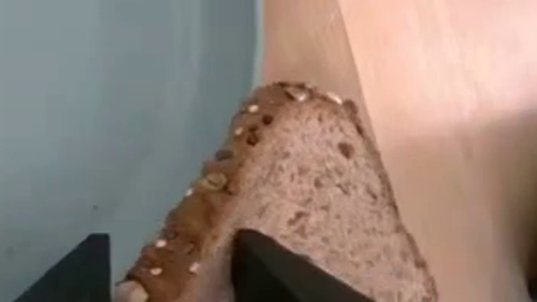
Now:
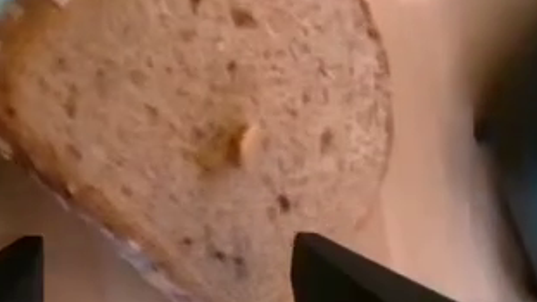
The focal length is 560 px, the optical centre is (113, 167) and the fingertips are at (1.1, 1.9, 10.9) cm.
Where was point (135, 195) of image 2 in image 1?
out of view
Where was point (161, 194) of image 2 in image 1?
out of view
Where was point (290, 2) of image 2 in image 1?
[344, 244]
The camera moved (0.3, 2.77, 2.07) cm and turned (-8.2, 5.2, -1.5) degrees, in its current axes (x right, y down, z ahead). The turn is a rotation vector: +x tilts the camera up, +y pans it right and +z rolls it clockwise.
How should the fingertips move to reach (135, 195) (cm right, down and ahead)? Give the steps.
Same point in image 1: out of view, so can't triangulate
Estimated depth ≈ 9.6 cm
Right of the camera = (x - centre x) × depth / focal length = (135 - 113) × 9.6 / 560 = 0.4 cm
Down from the camera = (y - centre y) × depth / focal length = (195 - 167) × 9.6 / 560 = 0.5 cm
Offset = (right, down, depth) - fingertips = (0.4, 0.5, 9.6) - (1.1, 1.9, 10.9) = (-0.7, -1.4, -1.3) cm
Between the fingers? maybe
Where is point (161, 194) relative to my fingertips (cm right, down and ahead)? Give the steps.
Same point in image 1: out of view, so can't triangulate
Estimated depth ≈ 9.9 cm
Right of the camera = (x - centre x) × depth / focal length = (161 - 113) × 9.9 / 560 = 0.8 cm
Down from the camera = (y - centre y) × depth / focal length = (194 - 167) × 9.9 / 560 = 0.5 cm
Offset = (right, down, depth) - fingertips = (0.8, 0.5, 9.9) - (1.1, 1.9, 10.9) = (-0.3, -1.4, -1.0) cm
Between the fingers? maybe
